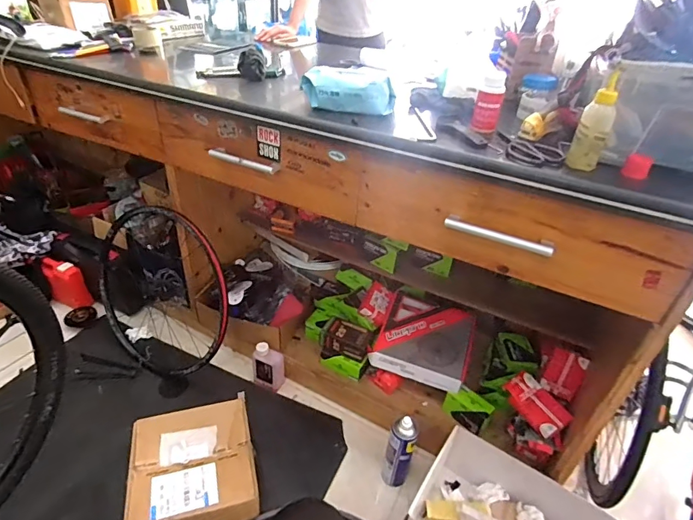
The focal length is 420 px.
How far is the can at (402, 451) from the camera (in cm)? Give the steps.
Opposite edges: (409, 415), (390, 486)
Physical size ≈ 18.0 cm
Apparent size = √((409 - 390)² + (486 - 415)²) = 73 px
Depth = focal length × physical size / apparent size = 420 × 18.0 / 73 = 103.6 cm
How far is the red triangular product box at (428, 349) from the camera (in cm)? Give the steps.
Opposite edges: (378, 333), (469, 364)
Physical size ≈ 27.6 cm
Apparent size = √((469 - 378)² + (364 - 333)²) = 96 px
Depth = focal length × physical size / apparent size = 420 × 27.6 / 96 = 120.8 cm
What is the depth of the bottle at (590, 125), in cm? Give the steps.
Opposite edges: (618, 65), (581, 171)
Physical size ≈ 16.7 cm
Apparent size = √((618 - 581)² + (171 - 65)²) = 112 px
Depth = focal length × physical size / apparent size = 420 × 16.7 / 112 = 62.6 cm
